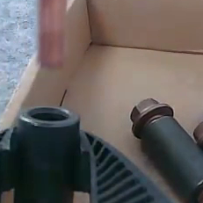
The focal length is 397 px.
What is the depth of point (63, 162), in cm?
11.6
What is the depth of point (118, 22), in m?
0.227
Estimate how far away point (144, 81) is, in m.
0.214
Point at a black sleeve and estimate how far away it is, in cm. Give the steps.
Location: (47, 180)
Endpoints: (12, 169), (80, 169)
Apparent size = 80 - 12 = 68 px
Actual size ≈ 2.0 cm
Distance = focal length × actual size / apparent size = 397 × 2.0 / 68 = 11.7 cm
